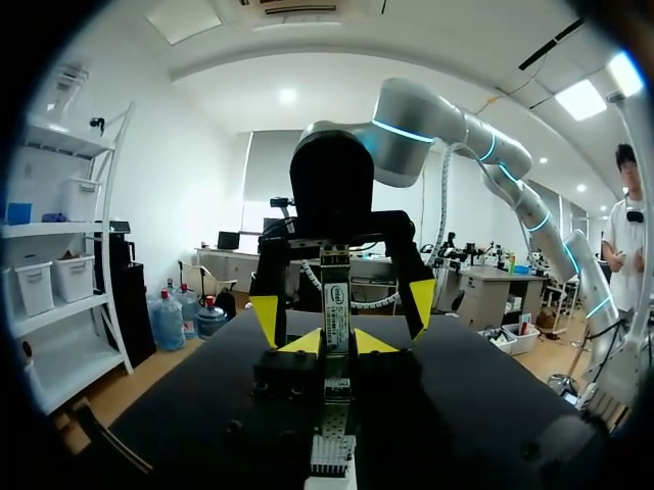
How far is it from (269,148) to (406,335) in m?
3.25

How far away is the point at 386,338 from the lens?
0.49m

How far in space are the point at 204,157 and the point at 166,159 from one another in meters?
0.75

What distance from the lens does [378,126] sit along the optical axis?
0.27 m

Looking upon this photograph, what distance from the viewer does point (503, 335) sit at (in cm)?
142.2

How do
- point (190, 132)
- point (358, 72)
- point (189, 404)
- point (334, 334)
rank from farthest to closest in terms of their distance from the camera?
point (190, 132), point (358, 72), point (189, 404), point (334, 334)

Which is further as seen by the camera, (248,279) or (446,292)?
(248,279)

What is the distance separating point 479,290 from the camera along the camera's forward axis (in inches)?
62.65

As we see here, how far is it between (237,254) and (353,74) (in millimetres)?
2293

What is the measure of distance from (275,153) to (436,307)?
10.077ft

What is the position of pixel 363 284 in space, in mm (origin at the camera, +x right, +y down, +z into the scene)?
(328, 436, 2666)

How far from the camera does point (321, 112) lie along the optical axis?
236.5 cm

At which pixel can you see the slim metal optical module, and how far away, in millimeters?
(335, 305), 104 millimeters

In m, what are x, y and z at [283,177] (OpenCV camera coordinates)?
(-0.782, -1.060, 2.948)

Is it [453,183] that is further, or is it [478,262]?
[453,183]

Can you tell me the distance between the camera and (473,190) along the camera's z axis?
2.74 metres

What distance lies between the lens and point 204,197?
2404 millimetres

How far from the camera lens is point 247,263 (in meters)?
2.99
